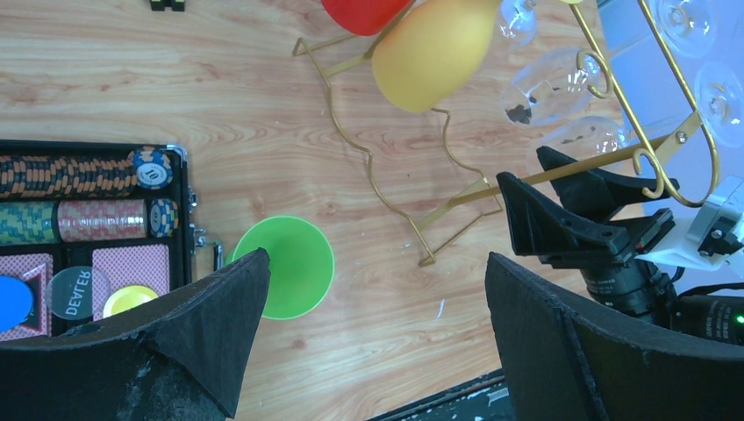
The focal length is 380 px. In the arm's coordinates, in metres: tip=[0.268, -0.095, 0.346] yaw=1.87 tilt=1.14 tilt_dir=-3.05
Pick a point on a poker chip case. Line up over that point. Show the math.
Poker chip case: at (89, 218)
Going straight down, the gripper lands at: (260, 279)
Error right in the picture ~ -0.166 m
Error up in the picture ~ 0.051 m
Picture right, in the arm's axes = (cos(yaw), sin(yaw)) = (cos(1.87), sin(1.87)) = (-0.295, 0.956)
Picture up, in the arm's axes = (-sin(yaw), cos(yaw)) = (-0.956, -0.295)
Move = error right * picture right + error up * picture up = -0.166 * (-0.295, 0.956) + 0.051 * (-0.956, -0.295) = (0.000, -0.174) m
New position = tip + move = (0.268, -0.095) + (0.000, -0.174) = (0.268, -0.269) m
Length of the move = sqrt(0.000**2 + (-0.174)**2) = 0.174 m
Already lined up (within 0.02 m)? 0.174 >= 0.02, so no
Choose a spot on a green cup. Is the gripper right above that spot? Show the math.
Green cup: at (293, 240)
Going straight down, the gripper lands at: (260, 279)
Error right in the picture ~ 0.008 m
Error up in the picture ~ 0.031 m
Picture right, in the arm's axes = (cos(yaw), sin(yaw)) = (cos(1.87), sin(1.87)) = (-0.295, 0.956)
Picture up, in the arm's axes = (-sin(yaw), cos(yaw)) = (-0.956, -0.295)
Move = error right * picture right + error up * picture up = 0.008 * (-0.295, 0.956) + 0.031 * (-0.956, -0.295) = (-0.032, -0.001) m
New position = tip + move = (0.268, -0.095) + (-0.032, -0.001) = (0.236, -0.096) m
Length of the move = sqrt((-0.032)**2 + (-0.001)**2) = 0.032 m
Lined up (within 0.02 m)? 0.032 >= 0.02, so no
